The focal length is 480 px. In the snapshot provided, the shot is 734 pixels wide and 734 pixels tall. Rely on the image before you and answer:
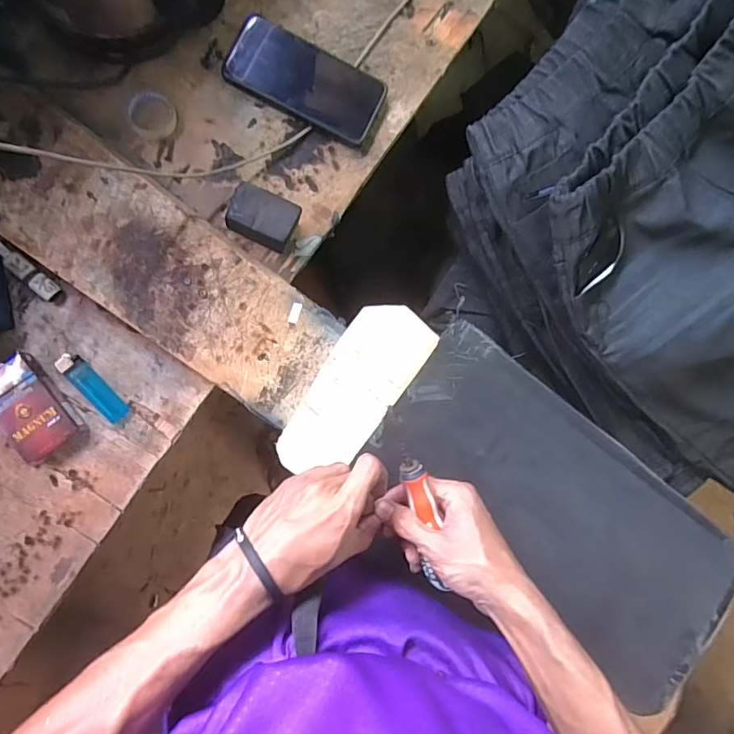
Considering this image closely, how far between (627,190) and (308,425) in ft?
1.380

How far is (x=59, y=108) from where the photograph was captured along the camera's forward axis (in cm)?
44.7

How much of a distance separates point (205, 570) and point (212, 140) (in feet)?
1.346

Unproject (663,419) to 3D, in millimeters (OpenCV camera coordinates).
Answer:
(373, 67, 632)

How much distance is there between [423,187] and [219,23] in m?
0.499

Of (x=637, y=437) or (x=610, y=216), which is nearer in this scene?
(x=610, y=216)

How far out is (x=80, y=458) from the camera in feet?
1.512

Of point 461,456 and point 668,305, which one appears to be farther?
point 668,305

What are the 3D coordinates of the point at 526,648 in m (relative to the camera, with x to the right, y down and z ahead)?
(0.118, 0.210, 0.370)

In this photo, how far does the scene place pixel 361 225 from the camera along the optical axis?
0.979 m

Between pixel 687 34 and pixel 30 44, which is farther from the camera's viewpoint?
pixel 687 34

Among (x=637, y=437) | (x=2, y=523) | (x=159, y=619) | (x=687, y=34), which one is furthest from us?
(x=637, y=437)

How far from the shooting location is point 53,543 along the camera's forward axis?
0.456 m

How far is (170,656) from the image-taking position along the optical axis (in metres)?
0.314

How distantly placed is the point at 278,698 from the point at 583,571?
363 millimetres

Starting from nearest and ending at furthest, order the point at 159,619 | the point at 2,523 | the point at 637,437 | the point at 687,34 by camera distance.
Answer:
the point at 159,619, the point at 2,523, the point at 687,34, the point at 637,437

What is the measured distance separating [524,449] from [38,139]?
56.0 cm

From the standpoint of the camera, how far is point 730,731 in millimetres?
1506

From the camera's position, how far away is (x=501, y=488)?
500 mm

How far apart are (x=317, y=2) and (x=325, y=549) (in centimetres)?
55.0

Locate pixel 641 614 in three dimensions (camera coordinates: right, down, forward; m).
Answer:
(0.292, 0.263, 0.534)

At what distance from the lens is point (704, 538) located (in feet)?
1.777

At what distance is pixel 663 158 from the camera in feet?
1.688
